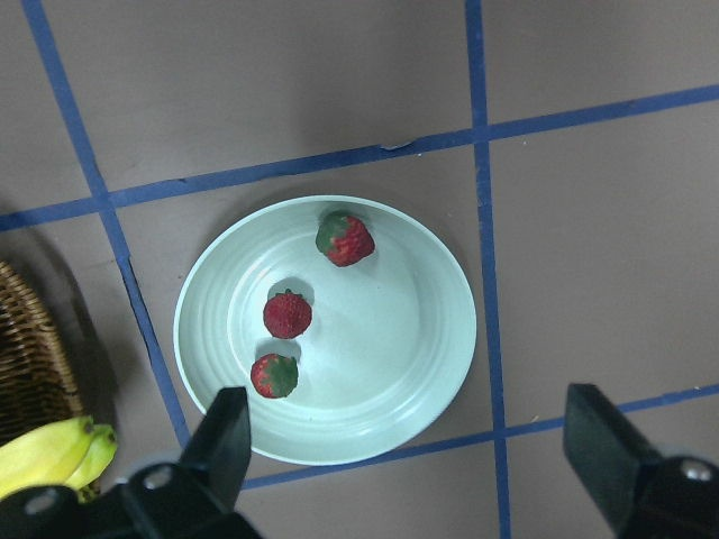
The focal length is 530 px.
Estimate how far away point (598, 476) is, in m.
0.12
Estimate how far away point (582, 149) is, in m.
0.34
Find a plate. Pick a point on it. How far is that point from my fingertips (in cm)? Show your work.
Where the fingertips would meet: at (406, 395), depth ~ 15.9 cm
Plate: at (385, 350), depth ~ 37.3 cm
Forward = object depth - fingertip depth = 37.3 - 15.9 = 21.4 cm
Right of the fingertips ~ 0.1 cm
Down from the fingertips ~ 2.0 cm
Straight-line distance = sqrt(forward**2 + right**2 + down**2) = sqrt(21.4**2 + 0.1**2 + 2.0**2) = 21.5 cm
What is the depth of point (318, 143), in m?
0.32
